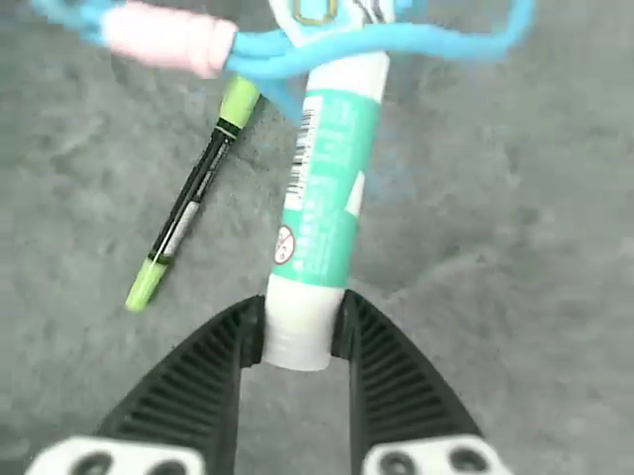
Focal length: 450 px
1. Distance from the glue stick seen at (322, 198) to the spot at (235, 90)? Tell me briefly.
Close to 10.7 centimetres.
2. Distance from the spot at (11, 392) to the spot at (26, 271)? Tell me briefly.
Close to 6.3 centimetres.
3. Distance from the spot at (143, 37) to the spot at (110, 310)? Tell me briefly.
Close to 14.5 centimetres.
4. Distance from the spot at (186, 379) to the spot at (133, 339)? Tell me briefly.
Close to 14.7 centimetres.
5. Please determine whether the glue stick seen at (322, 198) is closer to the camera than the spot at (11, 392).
Yes.
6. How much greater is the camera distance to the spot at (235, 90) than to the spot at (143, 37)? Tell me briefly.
8.1 centimetres.
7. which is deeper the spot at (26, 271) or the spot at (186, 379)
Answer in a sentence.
It's the spot at (26, 271).
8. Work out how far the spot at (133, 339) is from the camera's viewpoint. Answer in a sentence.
I'd say 22.4 centimetres.
